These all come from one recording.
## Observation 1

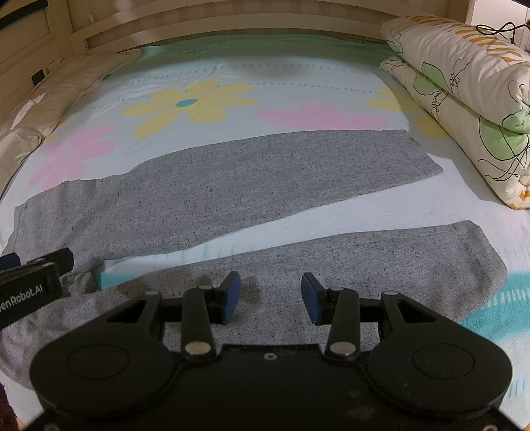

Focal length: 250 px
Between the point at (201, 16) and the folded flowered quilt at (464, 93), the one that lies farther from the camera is the point at (201, 16).
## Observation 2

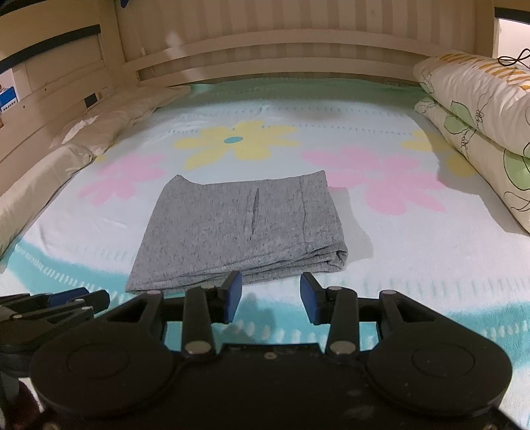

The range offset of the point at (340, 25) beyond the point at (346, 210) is 16.8 inches.
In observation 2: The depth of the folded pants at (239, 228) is 13.4 inches.
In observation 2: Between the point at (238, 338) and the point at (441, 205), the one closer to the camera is the point at (238, 338).
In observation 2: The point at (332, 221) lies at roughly 11.7 inches from the camera.
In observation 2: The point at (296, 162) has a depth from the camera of 20.0 inches.
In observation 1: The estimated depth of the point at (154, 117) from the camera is 19.1 inches.
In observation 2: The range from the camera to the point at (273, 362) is 2.1 inches.
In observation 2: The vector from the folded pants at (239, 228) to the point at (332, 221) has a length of 5.0 inches.
